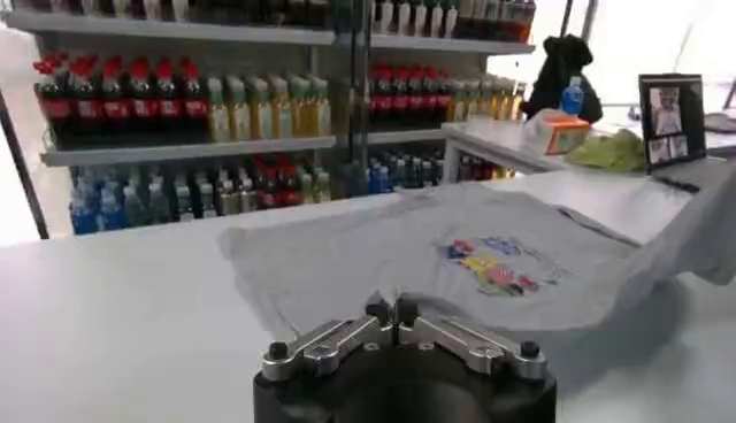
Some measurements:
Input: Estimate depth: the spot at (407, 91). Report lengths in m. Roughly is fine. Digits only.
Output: 1.52
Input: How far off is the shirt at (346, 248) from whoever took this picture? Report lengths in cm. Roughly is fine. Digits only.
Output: 54
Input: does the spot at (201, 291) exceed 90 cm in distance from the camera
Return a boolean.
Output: false
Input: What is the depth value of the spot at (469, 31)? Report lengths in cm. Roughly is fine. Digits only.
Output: 159
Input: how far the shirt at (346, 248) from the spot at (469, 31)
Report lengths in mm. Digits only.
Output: 1415
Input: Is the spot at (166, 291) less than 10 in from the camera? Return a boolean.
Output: false
